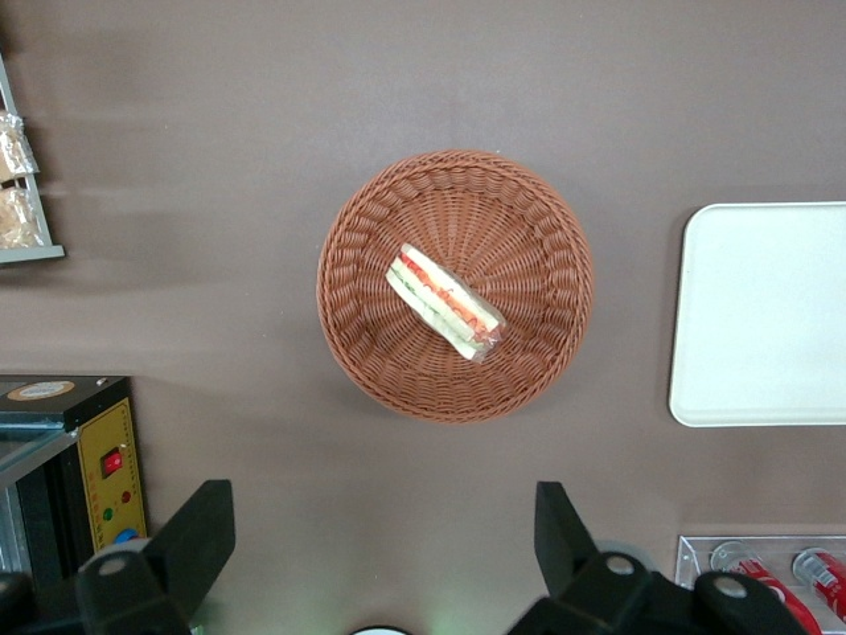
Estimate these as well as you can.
end effector to the sandwich axial = 13.7 inches
the basket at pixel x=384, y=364 left-right offset relative to the gripper = 1.4 inches left
the sandwich lateral offset from jaws = 1.4 inches right
